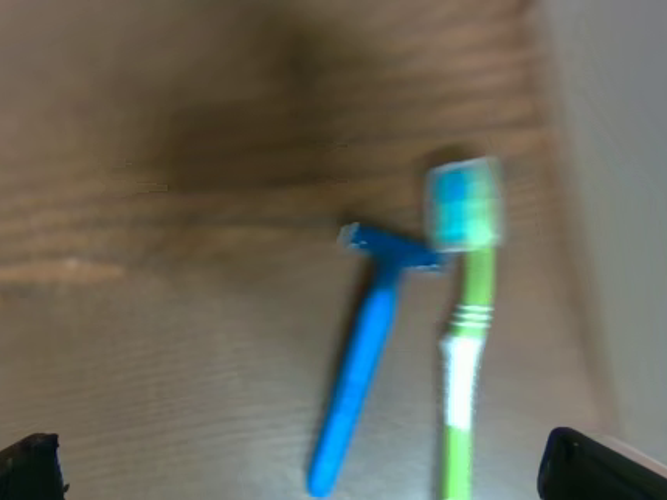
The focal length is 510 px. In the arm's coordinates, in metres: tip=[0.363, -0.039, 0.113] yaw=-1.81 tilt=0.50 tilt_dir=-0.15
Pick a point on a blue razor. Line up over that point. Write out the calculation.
Blue razor: at (399, 255)
Where the gripper would land: (303, 371)
Offset right in the image ≈ 0.040 m
Offset up in the image ≈ 0.051 m
Image right, in the arm's axes = (cos(yaw), sin(yaw)) = (cos(-1.81), sin(-1.81)) = (-0.237, -0.972)
Image up, in the arm's axes = (-sin(yaw), cos(yaw)) = (0.972, -0.237)
Move = offset right × image right + offset up × image up = 0.040 × (-0.237, -0.972) + 0.051 × (0.972, -0.237) = (0.040, -0.051) m
New position = tip + move = (0.363, -0.039) + (0.040, -0.051) = (0.403, -0.090) m
Length of the move = √(0.040² + (-0.051)²) = 0.065 m
Lined up before the move (within 0.02 m)? 0.065 ≥ 0.02, so no
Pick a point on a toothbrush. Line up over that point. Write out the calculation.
Toothbrush: at (464, 184)
Where the gripper would land: (303, 371)
Offset right in the image ≈ 0.065 m
Offset up in the image ≈ 0.079 m
Image right, in the arm's axes = (cos(yaw), sin(yaw)) = (cos(-1.81), sin(-1.81)) = (-0.237, -0.972)
Image up, in the arm's axes = (-sin(yaw), cos(yaw)) = (0.972, -0.237)
Move = offset right × image right + offset up × image up = 0.065 × (-0.237, -0.972) + 0.079 × (0.972, -0.237) = (0.061, -0.082) m
New position = tip + move = (0.363, -0.039) + (0.061, -0.082) = (0.424, -0.121) m
Length of the move = √(0.061² + (-0.082)²) = 0.102 m
Lined up before the move (within 0.02 m)? 0.102 ≥ 0.02, so no
